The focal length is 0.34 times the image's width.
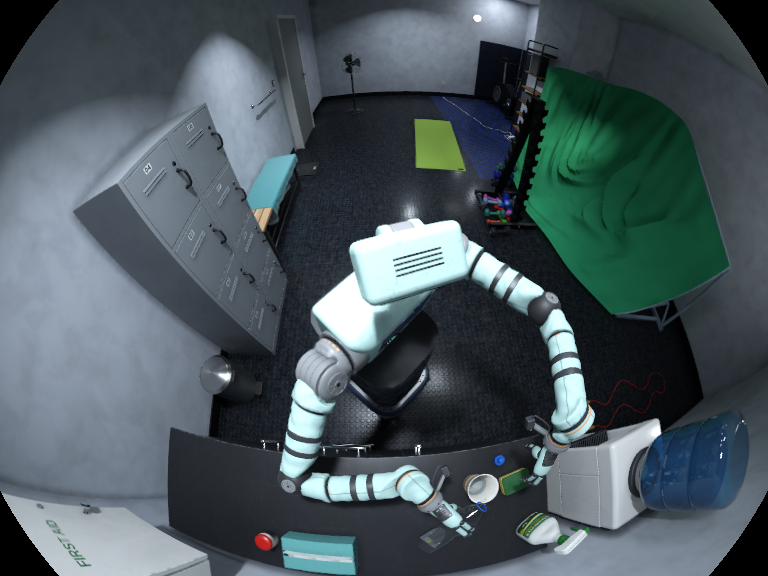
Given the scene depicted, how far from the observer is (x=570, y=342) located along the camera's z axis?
1.527ft

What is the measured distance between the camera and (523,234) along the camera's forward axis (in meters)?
2.273

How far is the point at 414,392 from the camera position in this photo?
4.379ft

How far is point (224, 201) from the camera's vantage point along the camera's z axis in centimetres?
111.9

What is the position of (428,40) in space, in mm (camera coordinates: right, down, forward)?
(910, -5063, 3597)

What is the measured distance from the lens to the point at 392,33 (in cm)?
348.3

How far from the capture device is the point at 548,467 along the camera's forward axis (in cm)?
38.8

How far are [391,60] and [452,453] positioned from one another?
245.83 inches

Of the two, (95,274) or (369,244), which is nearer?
(369,244)

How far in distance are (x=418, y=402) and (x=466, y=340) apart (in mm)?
546

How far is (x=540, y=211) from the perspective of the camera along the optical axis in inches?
88.58

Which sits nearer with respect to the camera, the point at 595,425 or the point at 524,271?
the point at 595,425

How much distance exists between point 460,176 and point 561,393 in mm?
2888

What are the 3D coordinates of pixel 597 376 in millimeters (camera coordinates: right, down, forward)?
(1668, 691, 1484)

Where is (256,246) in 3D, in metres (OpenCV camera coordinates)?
(-0.804, -0.262, 1.504)

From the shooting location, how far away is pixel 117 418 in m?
0.630

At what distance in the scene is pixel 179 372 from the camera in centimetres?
115.9

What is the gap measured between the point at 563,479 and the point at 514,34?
22.882 feet

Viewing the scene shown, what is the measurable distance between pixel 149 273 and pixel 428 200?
7.961ft

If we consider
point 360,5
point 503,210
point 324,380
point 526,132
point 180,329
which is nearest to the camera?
point 324,380

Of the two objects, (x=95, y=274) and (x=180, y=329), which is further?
(x=180, y=329)

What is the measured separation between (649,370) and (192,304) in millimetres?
3471

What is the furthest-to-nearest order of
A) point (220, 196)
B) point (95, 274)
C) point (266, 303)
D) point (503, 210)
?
point (503, 210) → point (266, 303) → point (220, 196) → point (95, 274)
